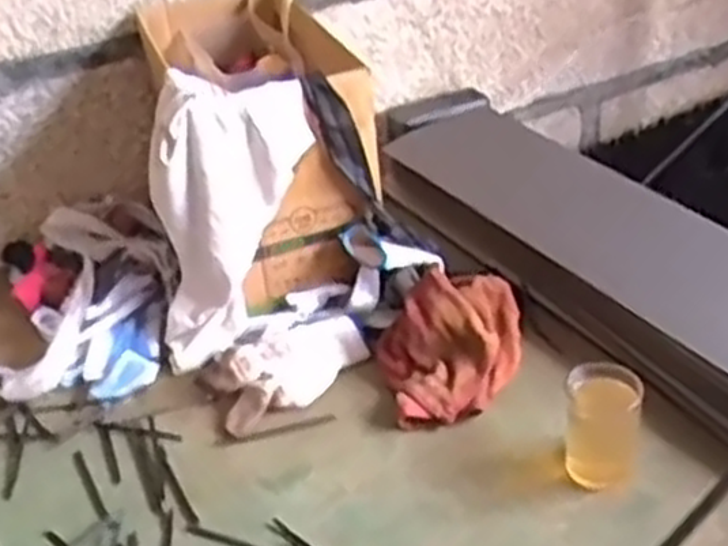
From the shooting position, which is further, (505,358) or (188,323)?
(188,323)

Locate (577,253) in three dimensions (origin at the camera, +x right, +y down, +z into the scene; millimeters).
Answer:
(216, -19, 995)

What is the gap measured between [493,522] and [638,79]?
105.5 cm

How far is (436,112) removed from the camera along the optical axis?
1.271m

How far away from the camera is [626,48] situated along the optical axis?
1.594 m

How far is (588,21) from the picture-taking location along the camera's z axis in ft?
4.960

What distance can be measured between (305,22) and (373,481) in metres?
0.509

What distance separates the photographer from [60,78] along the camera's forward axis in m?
1.109

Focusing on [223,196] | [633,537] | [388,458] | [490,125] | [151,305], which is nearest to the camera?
[633,537]

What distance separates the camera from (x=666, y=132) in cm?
160.0

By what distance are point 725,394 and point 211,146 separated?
1.577 ft

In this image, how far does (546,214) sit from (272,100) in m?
0.328

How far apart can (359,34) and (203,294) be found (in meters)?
0.486

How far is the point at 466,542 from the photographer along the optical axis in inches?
28.43

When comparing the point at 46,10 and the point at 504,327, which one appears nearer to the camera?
the point at 504,327

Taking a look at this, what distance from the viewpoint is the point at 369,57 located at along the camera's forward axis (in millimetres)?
1293

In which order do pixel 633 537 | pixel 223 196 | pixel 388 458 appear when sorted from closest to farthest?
pixel 633 537 → pixel 388 458 → pixel 223 196

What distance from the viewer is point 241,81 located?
1031 millimetres

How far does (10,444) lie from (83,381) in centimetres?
9.0

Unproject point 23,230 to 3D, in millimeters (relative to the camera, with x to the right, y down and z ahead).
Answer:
(-395, -49, 1162)

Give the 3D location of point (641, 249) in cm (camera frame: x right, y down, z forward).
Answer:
(25.8, -2.2, 91.7)

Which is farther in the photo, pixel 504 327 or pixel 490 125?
pixel 490 125

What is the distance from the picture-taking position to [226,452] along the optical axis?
84.6cm
